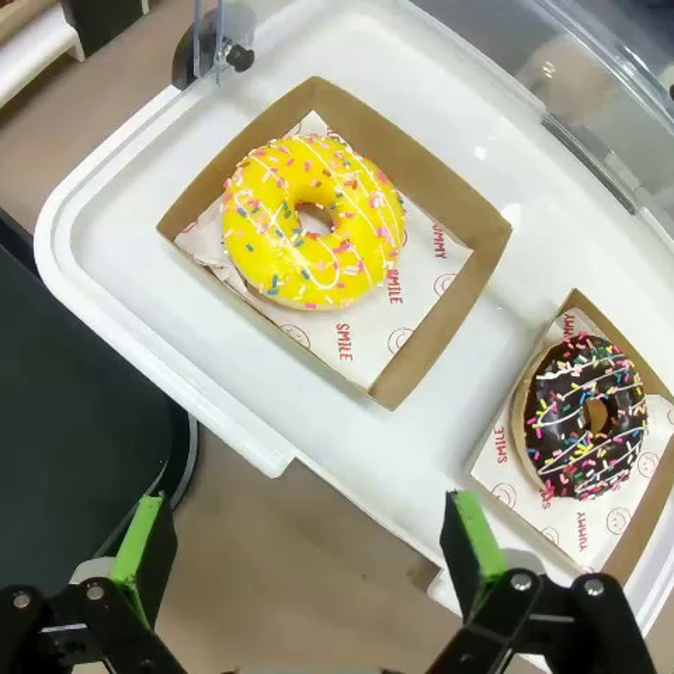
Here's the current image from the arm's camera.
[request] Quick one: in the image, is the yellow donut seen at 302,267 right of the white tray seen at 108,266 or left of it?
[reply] Right
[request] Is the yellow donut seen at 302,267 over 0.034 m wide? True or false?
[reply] True
